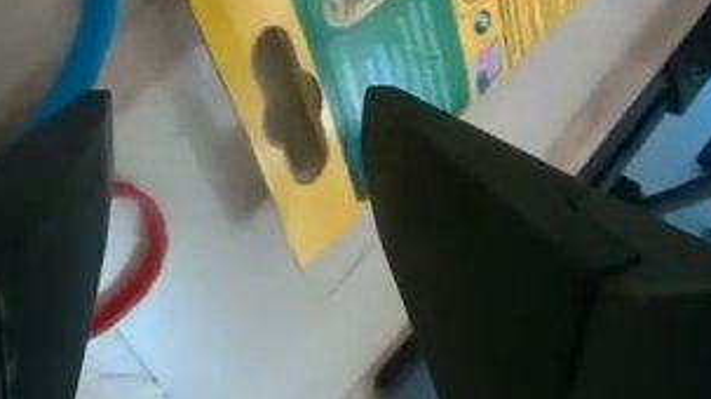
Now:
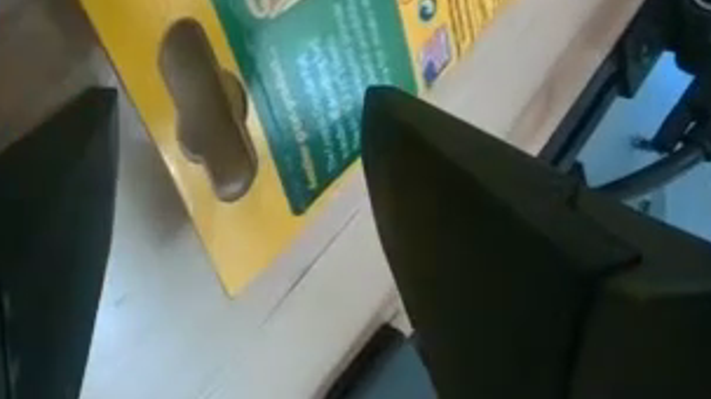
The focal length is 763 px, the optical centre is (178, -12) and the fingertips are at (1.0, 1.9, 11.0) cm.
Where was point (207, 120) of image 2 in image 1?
[287, 113]
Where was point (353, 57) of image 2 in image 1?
[414, 63]
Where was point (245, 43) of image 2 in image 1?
[322, 48]
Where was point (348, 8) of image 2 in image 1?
[411, 20]
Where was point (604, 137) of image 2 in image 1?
[653, 151]
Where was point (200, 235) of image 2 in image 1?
[278, 212]
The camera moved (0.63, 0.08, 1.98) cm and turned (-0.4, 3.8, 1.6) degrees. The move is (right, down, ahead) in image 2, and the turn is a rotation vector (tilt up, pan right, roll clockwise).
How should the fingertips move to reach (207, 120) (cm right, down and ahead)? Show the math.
Match in image 1: (287, 113)
Lens distortion: small
Corrected for the turn = (287, 113) rotated by (0.4, -3.8, -1.6) degrees = (239, 104)
Disparity in x = 239 − 207 = 32 px
Pixels from centre = 239 − 178 = 61 px
Depth = (focal length × move right − pixels from centre × move ahead) ÷ disparity = (763 × 0.63 − 61 × 1.98) ÷ 32 = (480.69 − 120.78) ÷ 32 = 359.91 ÷ 32 = 11.2 cm
Right of the camera = (x − centre x) × depth ÷ focal length = (207 − 178) × 11.2 ÷ 763 = 0.4 cm
Down from the camera = (y − centre y) × depth ÷ focal length = (120 − (-12)) × 11.2 ÷ 763 = 1.9 cm
Offset = (right, down, depth) − fingertips = (0.4, 1.9, 11.2) − (1.0, 1.9, 11.0) = (-0.6, 0.0, 0.2) cm
If I closed now, would that point be between the fingertips? yes
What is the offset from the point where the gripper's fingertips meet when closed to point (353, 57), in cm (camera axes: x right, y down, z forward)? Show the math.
Match in image 1: (414, 63)
Lens distortion: small
Corrected for the turn = (414, 63) rotated by (0.4, -3.8, -1.6) degrees = (361, 51)
Disparity in x = 361 − 353 = 8 px, too small to triangulate
Depth by eye ≈ 12.6 cm
Right of the camera = (x − centre x) × depth ÷ focal length = (353 − 178) × 12.6 ÷ 763 = 2.9 cm
Down from the camera = (y − centre y) × depth ÷ focal length = (57 − (-12)) × 12.6 ÷ 763 = 1.1 cm
Offset = (right, down, depth) − fingertips = (2.9, 1.1, 12.6) − (1.0, 1.9, 11.0) = (1.9, -0.8, 1.6) cm
If I closed now, would that point be between the fingertips? no
